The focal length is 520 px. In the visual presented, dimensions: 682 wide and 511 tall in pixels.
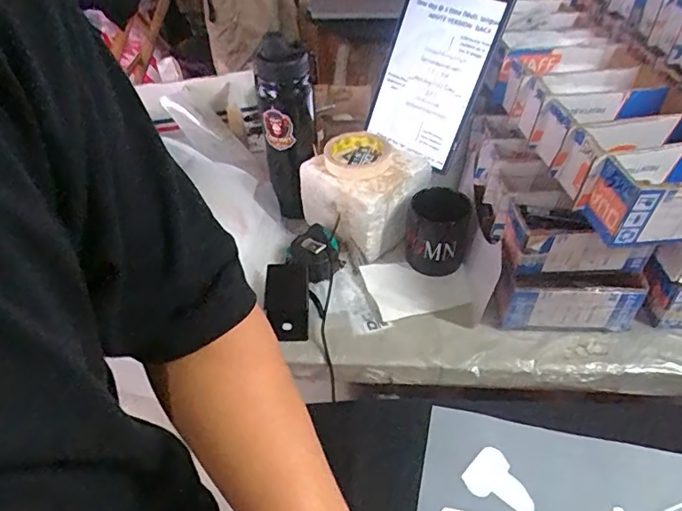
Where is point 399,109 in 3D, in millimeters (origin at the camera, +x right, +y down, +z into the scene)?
(88, -221, 792)

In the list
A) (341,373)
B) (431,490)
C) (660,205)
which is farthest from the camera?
(341,373)

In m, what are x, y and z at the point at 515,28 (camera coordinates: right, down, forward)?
(0.257, -0.334, 0.771)

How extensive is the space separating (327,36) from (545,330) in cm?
123.5

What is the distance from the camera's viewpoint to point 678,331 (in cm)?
65.7

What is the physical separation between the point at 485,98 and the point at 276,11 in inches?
58.74

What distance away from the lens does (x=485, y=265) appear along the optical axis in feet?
2.187

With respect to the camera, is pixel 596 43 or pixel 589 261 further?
pixel 596 43

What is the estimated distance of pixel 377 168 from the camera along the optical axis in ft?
2.401

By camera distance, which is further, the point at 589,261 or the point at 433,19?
the point at 433,19

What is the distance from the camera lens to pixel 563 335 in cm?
64.5

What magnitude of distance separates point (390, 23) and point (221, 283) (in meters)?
0.991

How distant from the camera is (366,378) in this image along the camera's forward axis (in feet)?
2.081

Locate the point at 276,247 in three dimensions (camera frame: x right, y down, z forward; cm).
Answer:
(-9.6, -1.1, 77.7)

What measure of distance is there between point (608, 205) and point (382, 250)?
31.7cm

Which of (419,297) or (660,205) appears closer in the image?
(660,205)

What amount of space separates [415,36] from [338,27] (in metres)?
0.865

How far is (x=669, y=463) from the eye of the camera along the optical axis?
398mm

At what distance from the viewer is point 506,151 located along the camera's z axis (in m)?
0.700

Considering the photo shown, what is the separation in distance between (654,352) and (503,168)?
28.5 cm

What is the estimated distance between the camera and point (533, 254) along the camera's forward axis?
1.918ft

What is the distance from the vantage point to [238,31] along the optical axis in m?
1.888

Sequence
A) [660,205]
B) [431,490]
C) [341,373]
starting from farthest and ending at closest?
[341,373] > [660,205] > [431,490]
